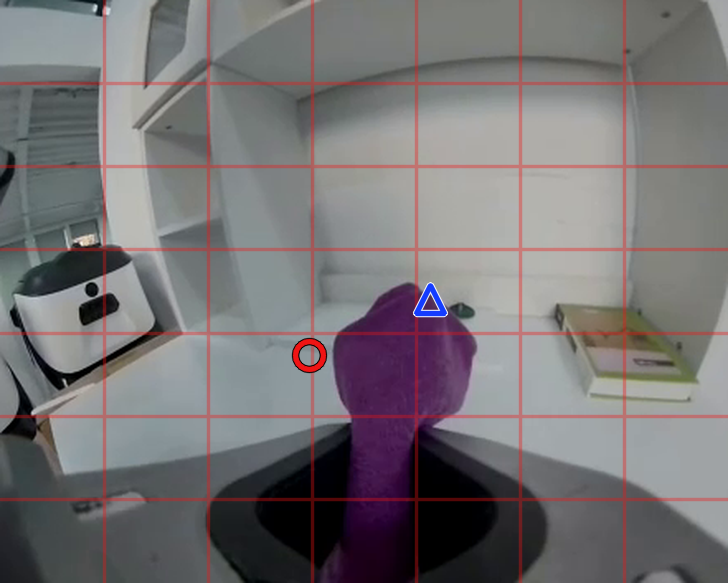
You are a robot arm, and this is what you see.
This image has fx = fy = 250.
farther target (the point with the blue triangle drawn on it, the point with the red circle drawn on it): the point with the red circle drawn on it
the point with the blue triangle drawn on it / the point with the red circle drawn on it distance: 34.0 cm
